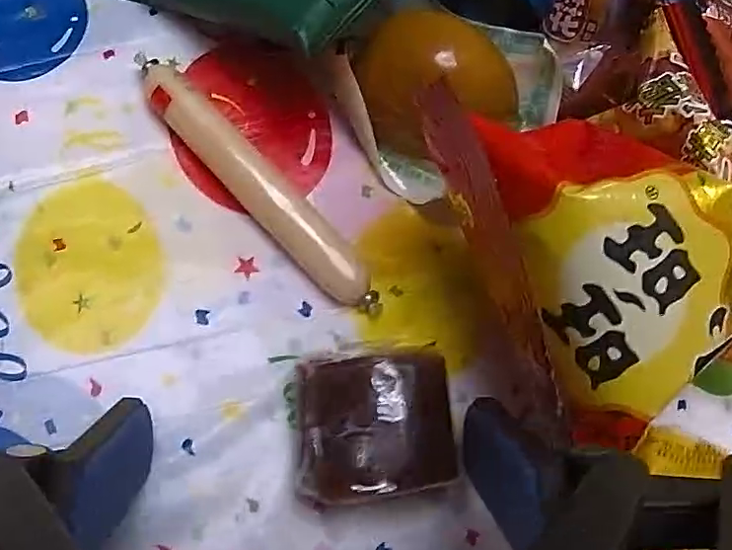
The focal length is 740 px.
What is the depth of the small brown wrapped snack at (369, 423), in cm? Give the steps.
Actual span: about 3.3 cm
Opposite edges: (361, 353), (379, 500)
Apparent span = sqrt((379 - 361)^2 + (500 - 353)^2) = 148 px
Depth = focal length * actual span / apparent span = 740 * 3.3 / 148 = 16.5 cm
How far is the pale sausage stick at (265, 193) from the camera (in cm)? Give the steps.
Actual span: about 8.4 cm
Opposite edges: (144, 66), (366, 299)
Apparent span = sqrt((366 - 144)^2 + (299 - 66)^2) = 322 px
Depth = focal length * actual span / apparent span = 740 * 8.4 / 322 = 19.3 cm
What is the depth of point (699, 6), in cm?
17.6
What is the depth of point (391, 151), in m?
0.197
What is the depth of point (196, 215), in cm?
18.6
